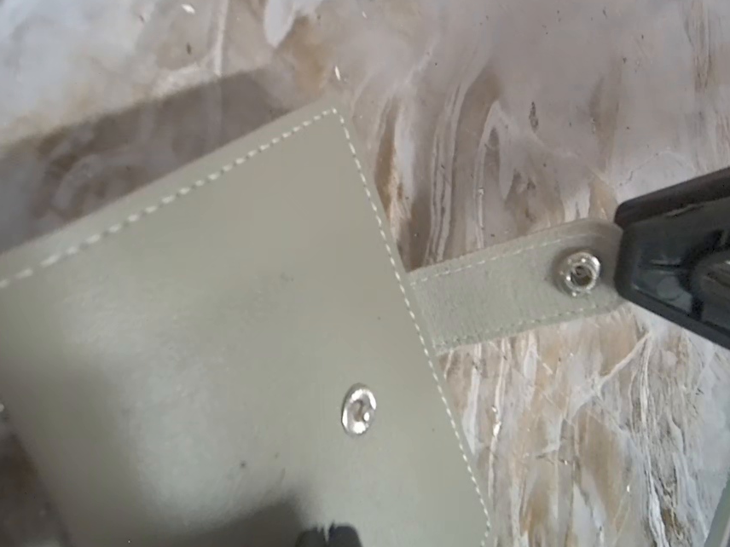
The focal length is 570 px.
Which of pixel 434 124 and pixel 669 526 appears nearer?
pixel 434 124

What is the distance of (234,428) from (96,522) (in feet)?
0.07

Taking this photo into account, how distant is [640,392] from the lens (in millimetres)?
248

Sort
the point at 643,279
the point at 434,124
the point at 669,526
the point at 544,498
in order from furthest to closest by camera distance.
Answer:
the point at 669,526 → the point at 544,498 → the point at 434,124 → the point at 643,279

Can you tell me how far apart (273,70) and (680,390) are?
0.25 meters

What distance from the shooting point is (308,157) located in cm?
10.4

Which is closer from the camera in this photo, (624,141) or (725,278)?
(725,278)

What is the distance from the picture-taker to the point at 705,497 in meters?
0.29

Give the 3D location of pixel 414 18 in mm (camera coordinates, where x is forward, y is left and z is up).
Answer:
(162, -13, 68)

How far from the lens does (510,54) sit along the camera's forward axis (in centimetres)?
20.0

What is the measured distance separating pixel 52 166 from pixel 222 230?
1.18 inches

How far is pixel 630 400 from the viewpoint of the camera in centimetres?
24.0

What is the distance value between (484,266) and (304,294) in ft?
0.16

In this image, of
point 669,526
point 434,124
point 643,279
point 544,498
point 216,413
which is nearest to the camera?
point 216,413

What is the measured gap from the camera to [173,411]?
0.08 m

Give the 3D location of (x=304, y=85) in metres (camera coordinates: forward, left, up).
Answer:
(0.129, 0.014, 0.040)

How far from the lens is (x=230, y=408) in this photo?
8.8 centimetres

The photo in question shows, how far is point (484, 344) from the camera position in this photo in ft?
0.56

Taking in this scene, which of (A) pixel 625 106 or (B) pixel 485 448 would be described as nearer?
(B) pixel 485 448

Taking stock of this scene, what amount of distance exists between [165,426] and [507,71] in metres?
0.16

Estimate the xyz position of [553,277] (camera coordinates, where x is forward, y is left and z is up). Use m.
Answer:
(0.134, -0.042, -0.001)

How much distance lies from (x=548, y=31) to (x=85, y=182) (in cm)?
18.9

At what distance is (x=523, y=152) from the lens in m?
0.20
